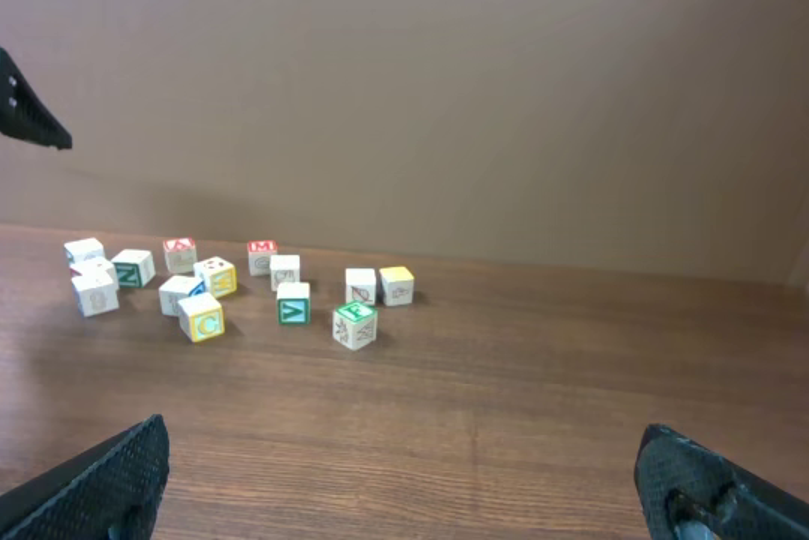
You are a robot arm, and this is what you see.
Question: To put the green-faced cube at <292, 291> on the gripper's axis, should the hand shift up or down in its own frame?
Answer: down

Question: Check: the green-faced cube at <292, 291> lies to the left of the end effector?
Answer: yes

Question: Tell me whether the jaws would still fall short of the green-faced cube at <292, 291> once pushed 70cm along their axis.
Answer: no

